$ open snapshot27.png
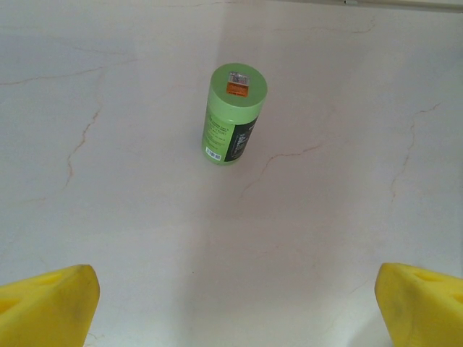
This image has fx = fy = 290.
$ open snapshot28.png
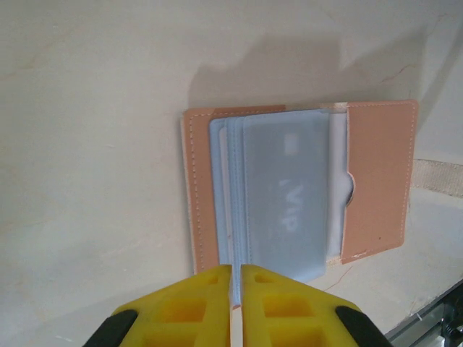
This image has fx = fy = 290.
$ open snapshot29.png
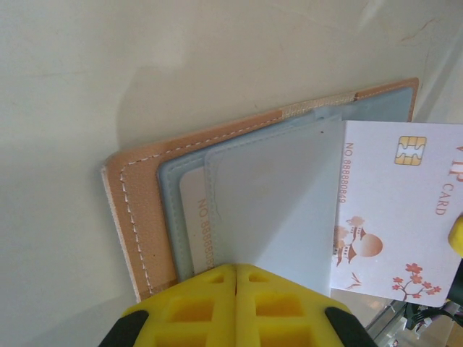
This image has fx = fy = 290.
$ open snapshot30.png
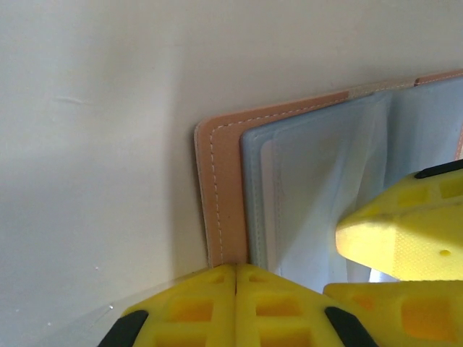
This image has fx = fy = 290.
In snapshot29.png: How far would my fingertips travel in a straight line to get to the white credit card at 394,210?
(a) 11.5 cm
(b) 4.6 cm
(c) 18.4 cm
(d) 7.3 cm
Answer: d
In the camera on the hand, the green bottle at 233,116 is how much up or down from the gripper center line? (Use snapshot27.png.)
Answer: up 1.3 cm
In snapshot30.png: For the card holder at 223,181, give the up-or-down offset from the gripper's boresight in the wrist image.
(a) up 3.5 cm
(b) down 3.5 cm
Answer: a
